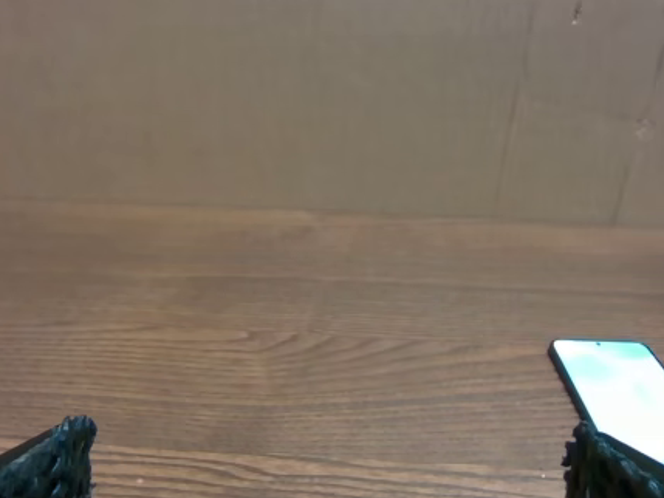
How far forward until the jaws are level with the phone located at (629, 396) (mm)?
196mm.
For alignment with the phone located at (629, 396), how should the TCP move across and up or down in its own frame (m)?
0.198m to the right and 0.150m down.
